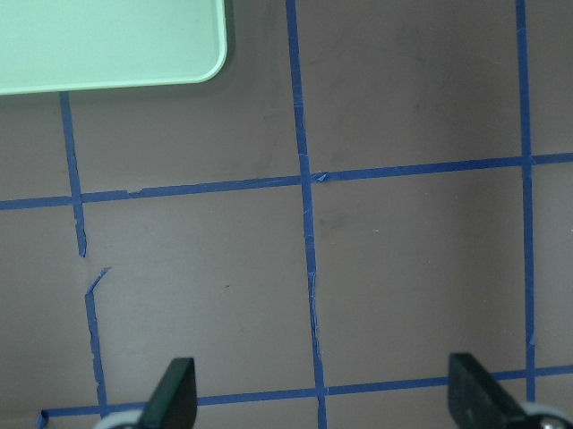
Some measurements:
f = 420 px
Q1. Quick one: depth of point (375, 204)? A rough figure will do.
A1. 446 mm.

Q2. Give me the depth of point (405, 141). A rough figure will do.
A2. 440 mm.

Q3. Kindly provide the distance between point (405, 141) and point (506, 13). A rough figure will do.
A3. 166 mm.

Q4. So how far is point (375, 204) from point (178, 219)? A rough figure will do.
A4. 211 mm.

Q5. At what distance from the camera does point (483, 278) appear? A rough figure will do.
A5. 455 mm.

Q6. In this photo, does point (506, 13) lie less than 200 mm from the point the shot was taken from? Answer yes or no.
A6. No.

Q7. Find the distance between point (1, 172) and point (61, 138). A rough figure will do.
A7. 74 mm.

